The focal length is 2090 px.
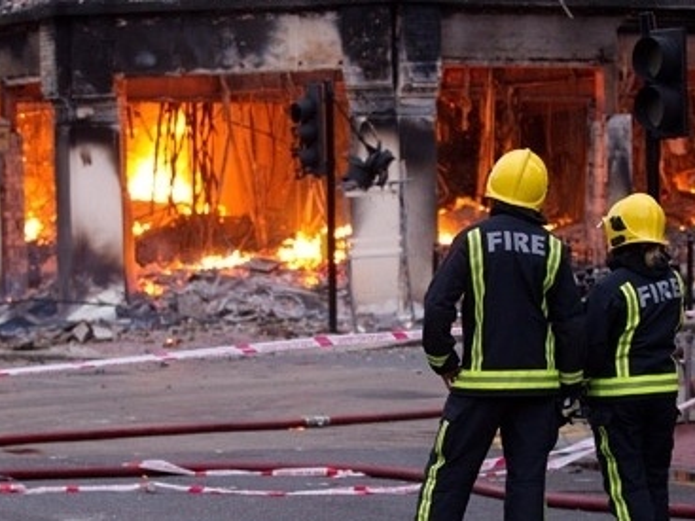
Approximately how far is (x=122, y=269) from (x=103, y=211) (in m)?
0.84

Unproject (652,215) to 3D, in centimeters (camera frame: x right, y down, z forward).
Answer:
(133, -20, 914)

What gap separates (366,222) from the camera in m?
27.5

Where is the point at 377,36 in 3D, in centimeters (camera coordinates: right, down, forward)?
(39, -291, 2721)

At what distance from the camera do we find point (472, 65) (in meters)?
28.2

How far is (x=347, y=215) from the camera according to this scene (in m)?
28.5

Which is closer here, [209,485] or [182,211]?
[209,485]

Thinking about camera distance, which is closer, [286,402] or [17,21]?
[286,402]

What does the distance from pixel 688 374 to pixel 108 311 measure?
47.5 ft

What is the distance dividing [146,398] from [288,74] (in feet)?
34.6

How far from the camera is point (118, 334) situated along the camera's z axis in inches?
1055

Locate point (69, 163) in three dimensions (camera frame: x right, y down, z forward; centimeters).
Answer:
(-376, -130, 2810)

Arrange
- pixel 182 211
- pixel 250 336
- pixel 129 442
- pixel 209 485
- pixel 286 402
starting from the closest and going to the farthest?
pixel 209 485 < pixel 129 442 < pixel 286 402 < pixel 250 336 < pixel 182 211

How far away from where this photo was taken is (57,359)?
24732mm

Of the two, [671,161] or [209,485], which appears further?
[671,161]

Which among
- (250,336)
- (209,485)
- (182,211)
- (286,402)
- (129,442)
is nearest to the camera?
(209,485)

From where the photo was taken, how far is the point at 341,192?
29.1 meters

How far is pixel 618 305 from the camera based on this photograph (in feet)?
29.5

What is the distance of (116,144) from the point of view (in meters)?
28.1

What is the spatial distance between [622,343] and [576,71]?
69.9 feet

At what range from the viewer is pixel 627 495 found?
29.0 feet

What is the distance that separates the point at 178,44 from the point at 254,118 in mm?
3952

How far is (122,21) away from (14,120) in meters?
3.60
